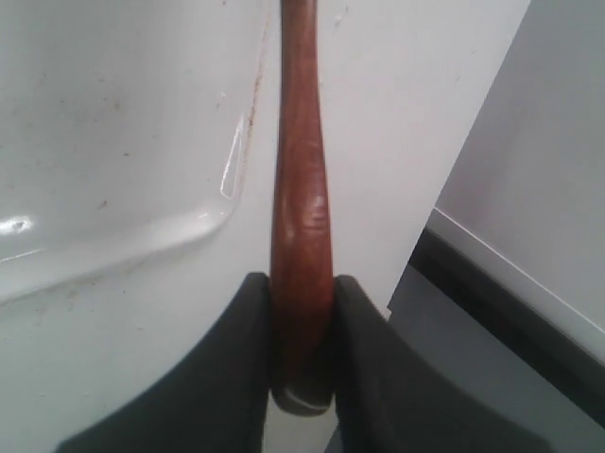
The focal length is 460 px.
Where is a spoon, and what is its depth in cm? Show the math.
Position in the image: (301, 189)
Edges: (273, 208), (328, 207)
Apparent size = √((328 − 273)² + (208 − 207)²) = 55 px
Actual size ≈ 1.3 cm
Depth = focal length × actual size ÷ apparent size = 460 × 1.3 ÷ 55 = 10.9 cm
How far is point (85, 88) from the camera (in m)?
0.22
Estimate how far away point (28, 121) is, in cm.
20.9
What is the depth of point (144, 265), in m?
0.30
